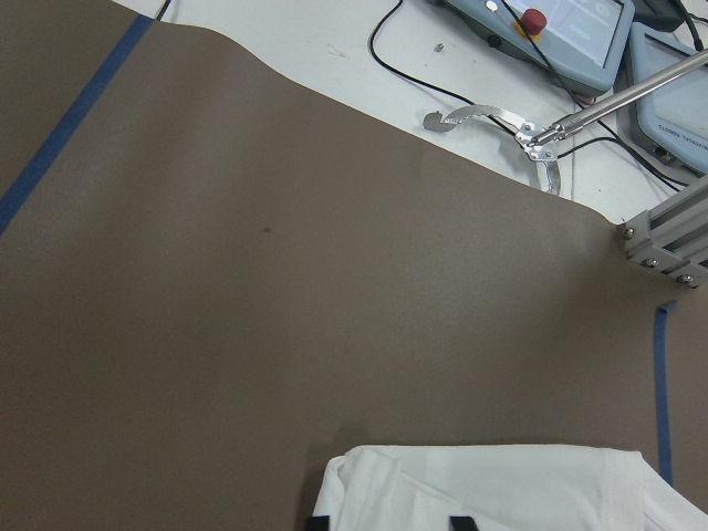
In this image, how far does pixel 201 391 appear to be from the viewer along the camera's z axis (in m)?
0.245

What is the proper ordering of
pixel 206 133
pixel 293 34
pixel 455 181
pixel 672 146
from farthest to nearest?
pixel 672 146, pixel 293 34, pixel 455 181, pixel 206 133

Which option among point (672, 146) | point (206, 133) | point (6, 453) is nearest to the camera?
point (6, 453)

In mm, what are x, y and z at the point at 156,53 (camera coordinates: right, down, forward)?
(-124, -134, 321)

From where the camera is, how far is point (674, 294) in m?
0.382

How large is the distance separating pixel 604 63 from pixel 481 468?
55.6 cm

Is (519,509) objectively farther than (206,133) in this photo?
No

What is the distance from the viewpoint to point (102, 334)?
0.241m

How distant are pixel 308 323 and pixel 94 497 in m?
0.124

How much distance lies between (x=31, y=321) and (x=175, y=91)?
159 millimetres

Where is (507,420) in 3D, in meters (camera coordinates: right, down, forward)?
(0.087, 0.087, 0.293)

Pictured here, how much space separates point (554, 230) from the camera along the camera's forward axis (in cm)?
37.0

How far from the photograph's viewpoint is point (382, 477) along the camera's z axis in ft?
0.818

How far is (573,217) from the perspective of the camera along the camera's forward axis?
38.0cm

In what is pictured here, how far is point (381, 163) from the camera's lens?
34.5cm

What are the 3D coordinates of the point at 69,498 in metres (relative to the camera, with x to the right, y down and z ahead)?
(-0.117, 0.094, 0.210)

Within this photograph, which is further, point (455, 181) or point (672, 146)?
point (672, 146)

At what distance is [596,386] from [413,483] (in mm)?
144

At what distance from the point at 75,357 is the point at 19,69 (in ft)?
0.564

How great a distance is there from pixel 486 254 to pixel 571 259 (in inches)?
2.78

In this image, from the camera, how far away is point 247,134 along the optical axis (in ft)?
1.044

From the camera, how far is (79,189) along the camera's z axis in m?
0.268

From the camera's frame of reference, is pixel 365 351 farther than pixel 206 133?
No
